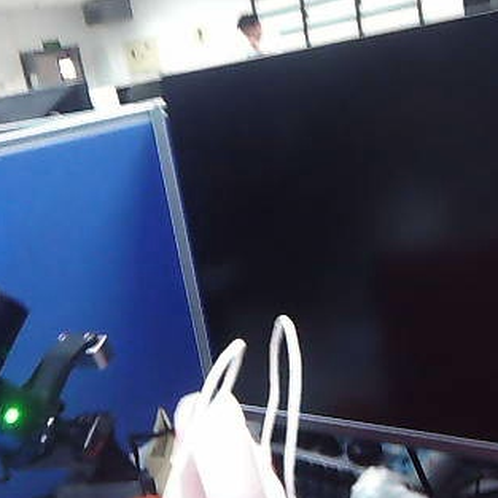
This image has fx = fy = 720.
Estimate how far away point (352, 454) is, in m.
0.82
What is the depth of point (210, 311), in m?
0.74
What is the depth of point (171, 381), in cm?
105.5
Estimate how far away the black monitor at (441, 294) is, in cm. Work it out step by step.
Actual size ≈ 35.4 cm
Endpoints: (441, 24), (441, 447)
Size in the image = 447 − 24 = 423 px
Depth = focal length × actual size ÷ size in the image = 720 × 35.4 ÷ 423 = 60.3 cm
